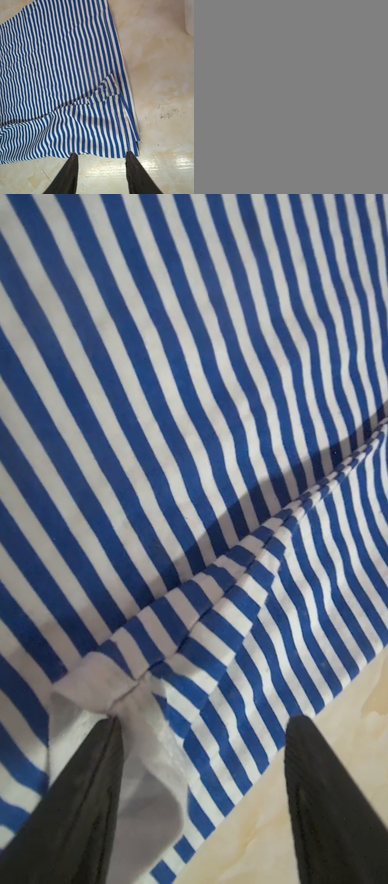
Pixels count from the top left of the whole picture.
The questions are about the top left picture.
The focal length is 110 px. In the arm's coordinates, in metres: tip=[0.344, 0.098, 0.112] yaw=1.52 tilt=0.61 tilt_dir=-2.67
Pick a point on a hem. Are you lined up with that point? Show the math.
Hem: pixel (118, 120)
Going straight down, the gripper lands at: (119, 130)
Gap right in the image ≈ -0.002 m
Gap up in the image ≈ 0.015 m
Image right, in the arm's axes = (cos(yaw), sin(yaw)) = (cos(1.52), sin(1.52)) = (0.051, 0.999)
Image up, in the arm's axes = (-sin(yaw), cos(yaw)) = (-0.999, 0.051)
Move = gap right × image right + gap up × image up = -0.002 × (0.051, 0.999) + 0.015 × (-0.999, 0.051) = (-0.015, -0.001) m
Target = tip + move = (0.344, 0.098) + (-0.015, -0.001) = (0.329, 0.097) m
Distance to move = √((-0.015)² + (-0.001)²) = 0.015 m
Lined up (within 0.02 m)? 0.015 < 0.02, so yes
